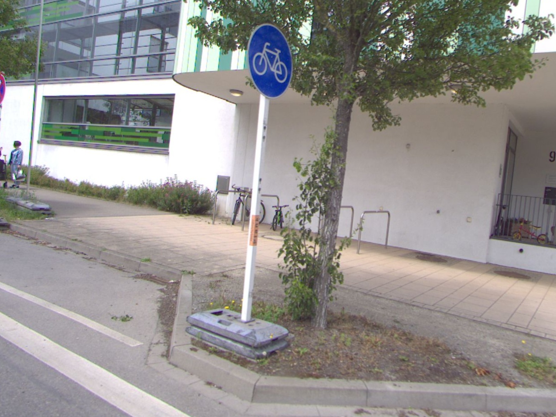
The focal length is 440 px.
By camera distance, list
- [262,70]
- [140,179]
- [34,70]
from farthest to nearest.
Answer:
1. [140,179]
2. [34,70]
3. [262,70]

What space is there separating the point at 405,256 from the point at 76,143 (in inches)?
632

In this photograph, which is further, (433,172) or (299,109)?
(299,109)

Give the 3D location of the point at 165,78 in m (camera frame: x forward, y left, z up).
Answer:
(16.81, 4.09, 4.63)

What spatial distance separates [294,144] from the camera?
13153 millimetres

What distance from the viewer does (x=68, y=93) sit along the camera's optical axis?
817 inches

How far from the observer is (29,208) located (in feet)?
34.6

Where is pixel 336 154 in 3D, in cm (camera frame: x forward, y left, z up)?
(432, -58, 51)

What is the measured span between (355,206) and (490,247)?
11.7ft

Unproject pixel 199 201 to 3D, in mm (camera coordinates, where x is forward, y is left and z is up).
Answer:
(13860, 2354, 194)

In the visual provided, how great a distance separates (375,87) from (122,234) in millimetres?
6720

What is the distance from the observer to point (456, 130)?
1025 centimetres

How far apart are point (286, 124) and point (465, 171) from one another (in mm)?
5531

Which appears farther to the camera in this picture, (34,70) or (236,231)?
(34,70)

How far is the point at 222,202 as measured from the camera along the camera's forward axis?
14877 millimetres

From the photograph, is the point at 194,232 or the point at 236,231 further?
the point at 236,231

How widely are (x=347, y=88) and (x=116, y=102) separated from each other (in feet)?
61.8

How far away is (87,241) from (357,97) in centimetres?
614

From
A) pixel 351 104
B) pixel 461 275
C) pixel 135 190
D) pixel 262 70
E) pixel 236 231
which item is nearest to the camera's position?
pixel 262 70

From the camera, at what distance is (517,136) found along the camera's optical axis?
40.4 ft

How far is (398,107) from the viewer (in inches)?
439

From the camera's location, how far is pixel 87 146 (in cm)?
1960

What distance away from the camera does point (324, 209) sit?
168 inches
